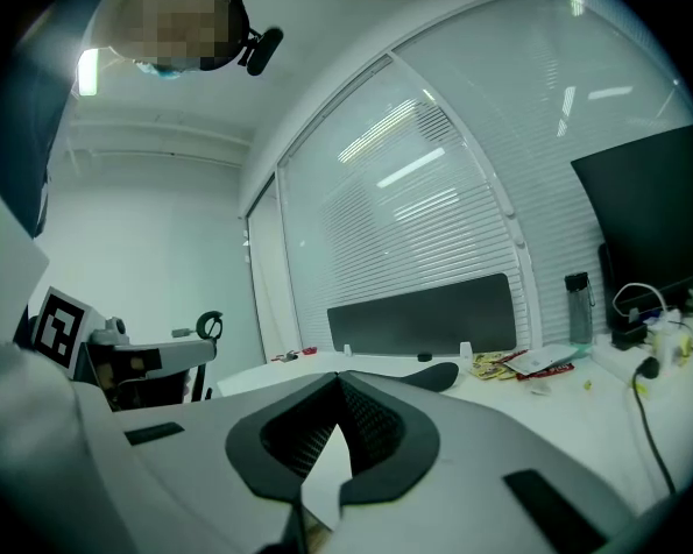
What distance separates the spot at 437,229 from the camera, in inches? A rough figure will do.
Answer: It's 24 in away.
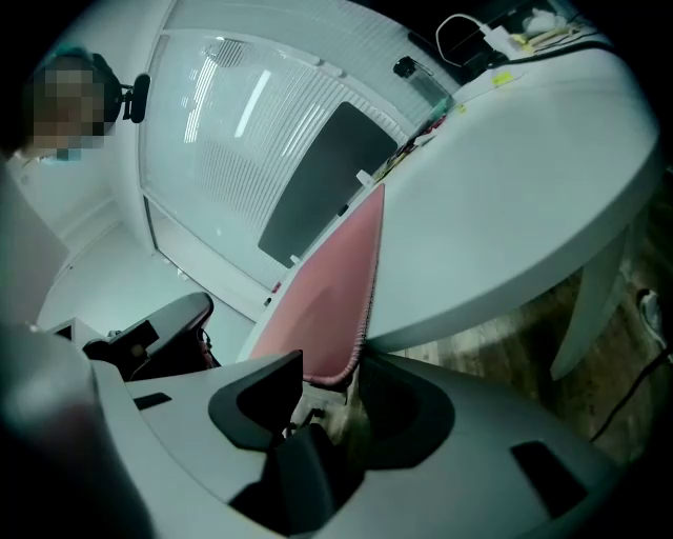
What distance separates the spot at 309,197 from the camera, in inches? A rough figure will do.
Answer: It's 24 in away.
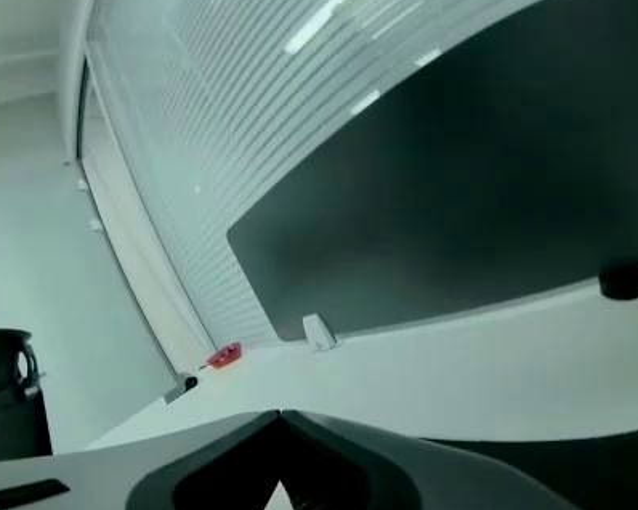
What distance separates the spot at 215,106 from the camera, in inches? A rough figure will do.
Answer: It's 16 in away.
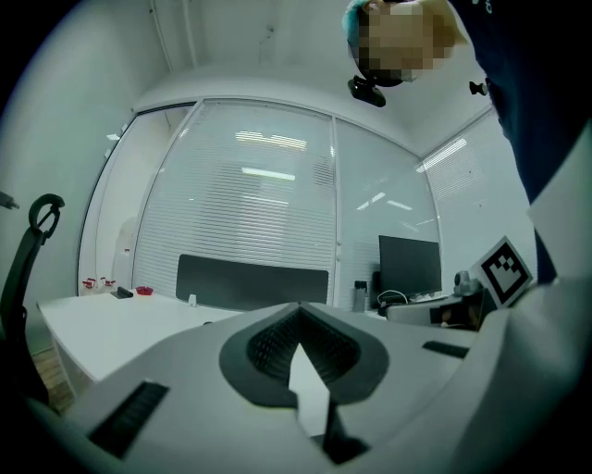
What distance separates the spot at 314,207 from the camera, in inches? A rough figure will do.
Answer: It's 34 in away.
